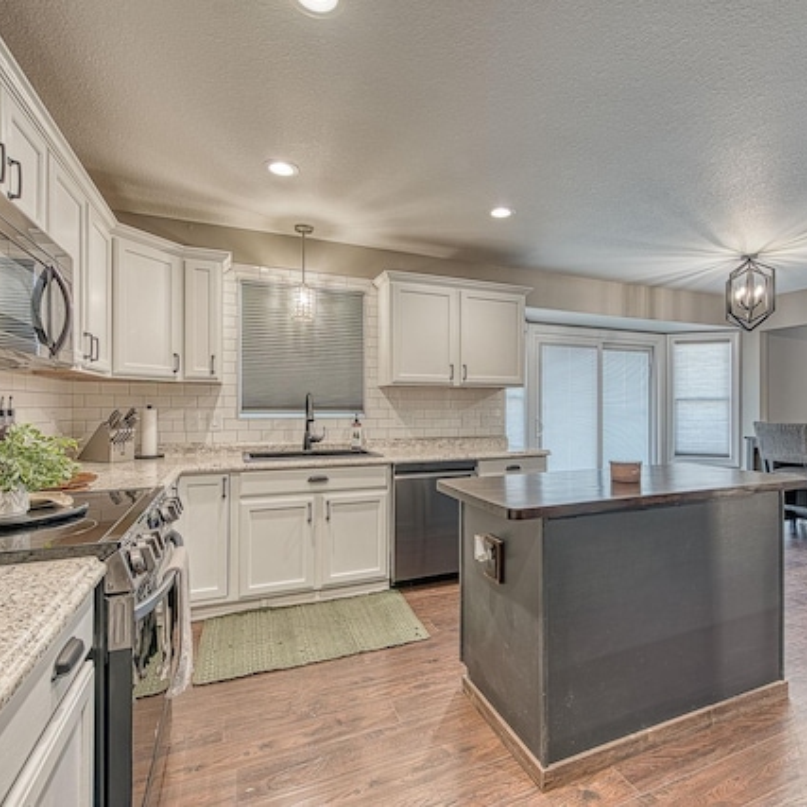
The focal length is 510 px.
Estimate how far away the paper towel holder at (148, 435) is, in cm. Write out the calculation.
Endpoints: (145, 405), (151, 459)
Actual span ≈ 32.4 cm
Apparent span = sqrt((151 - 145)^2 + (459 - 405)^2) = 54 px
Depth = focal length * actual span / apparent span = 510 * 32.4 / 54 = 306.0 cm
